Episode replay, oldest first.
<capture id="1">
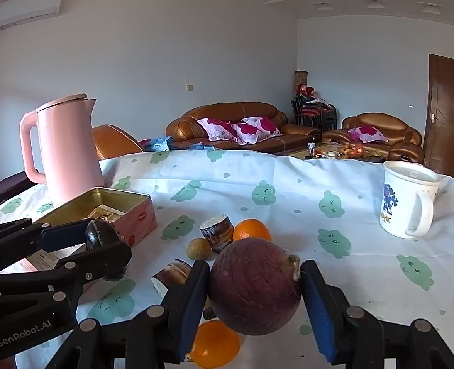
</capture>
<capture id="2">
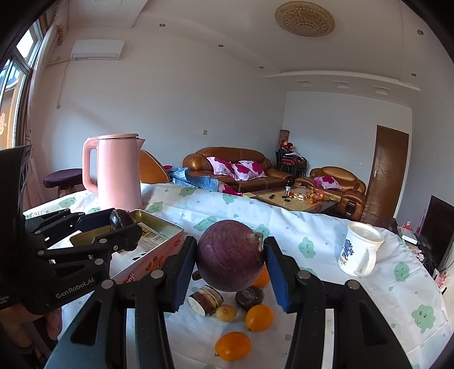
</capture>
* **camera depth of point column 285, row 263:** 3 in
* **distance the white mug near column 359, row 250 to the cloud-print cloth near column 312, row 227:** 6 in
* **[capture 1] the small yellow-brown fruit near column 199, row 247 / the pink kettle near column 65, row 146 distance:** 14 in
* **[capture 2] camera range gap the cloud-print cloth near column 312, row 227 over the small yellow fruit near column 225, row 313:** 9 in
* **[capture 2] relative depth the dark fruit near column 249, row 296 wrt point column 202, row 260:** 4 in
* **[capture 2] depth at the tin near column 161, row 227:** 14 in
